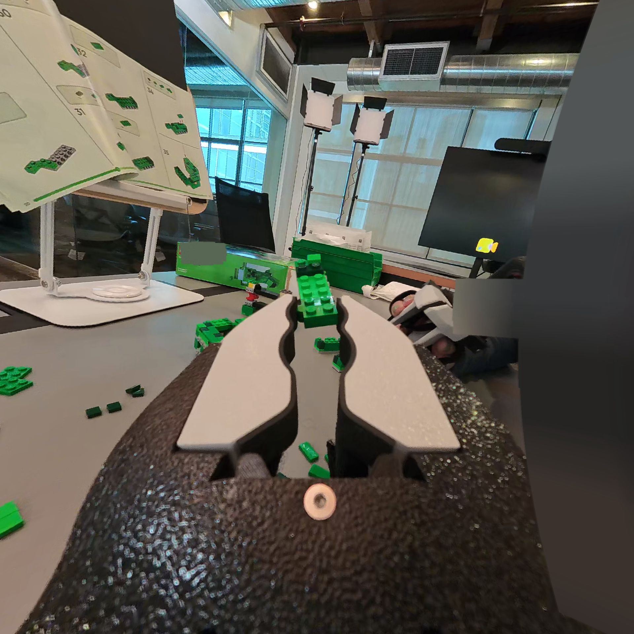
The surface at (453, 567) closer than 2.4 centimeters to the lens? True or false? False.
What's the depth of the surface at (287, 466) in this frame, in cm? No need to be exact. Approximately 19 centimeters.
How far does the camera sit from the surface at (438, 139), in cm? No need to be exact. Maybe 386 centimeters.
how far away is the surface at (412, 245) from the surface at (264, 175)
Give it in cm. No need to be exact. About 270 centimeters.
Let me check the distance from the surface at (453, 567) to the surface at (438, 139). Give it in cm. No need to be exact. Around 495 centimeters, point to point.
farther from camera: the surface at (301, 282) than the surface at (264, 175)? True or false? False.
